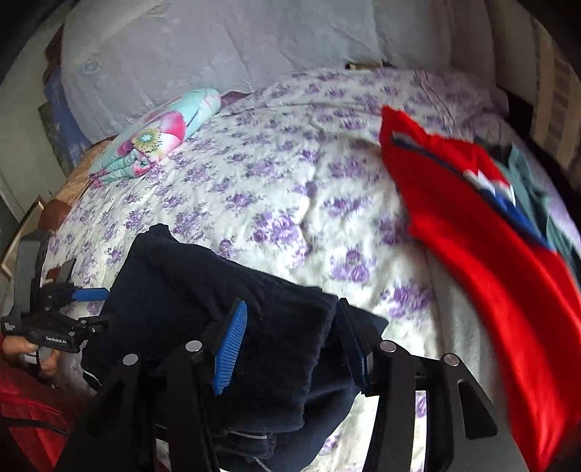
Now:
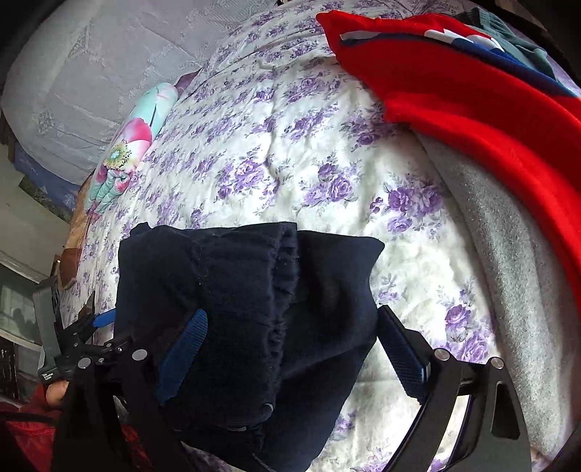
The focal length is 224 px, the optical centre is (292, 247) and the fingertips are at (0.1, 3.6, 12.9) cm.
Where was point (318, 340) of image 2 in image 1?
[333, 378]
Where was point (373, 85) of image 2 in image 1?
[406, 193]
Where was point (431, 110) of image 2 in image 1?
[444, 239]
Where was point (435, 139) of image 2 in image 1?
[439, 259]
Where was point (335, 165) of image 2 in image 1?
[360, 254]
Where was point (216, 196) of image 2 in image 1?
[250, 236]
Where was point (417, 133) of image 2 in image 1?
[428, 250]
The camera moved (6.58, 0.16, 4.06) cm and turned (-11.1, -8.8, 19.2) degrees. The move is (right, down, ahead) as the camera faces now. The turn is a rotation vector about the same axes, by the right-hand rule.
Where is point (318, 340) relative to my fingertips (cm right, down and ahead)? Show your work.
Match in image 1: (333, 378)
Lens distortion: too large to triangulate
Depth by eye ≈ 11.2 cm
Right of the camera ≈ 1.4 cm
Down from the camera ≈ 4.9 cm
From the fingertips = (right, down, depth) − fingertips = (1.4, 4.9, 11.2) − (0.1, 3.6, 12.9) = (1.3, 1.3, -1.7) cm
Between the fingers? yes
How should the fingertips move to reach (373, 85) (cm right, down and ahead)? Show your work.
Match in image 1: (406, 193)
Lens distortion: too large to triangulate
Depth by eye ≈ 18.9 cm
Right of the camera ≈ 9.1 cm
Down from the camera ≈ -18.0 cm
From the fingertips = (right, down, depth) − fingertips = (9.1, -18.0, 18.9) − (0.1, 3.6, 12.9) = (9.0, -21.6, 6.0) cm
Between the fingers? no
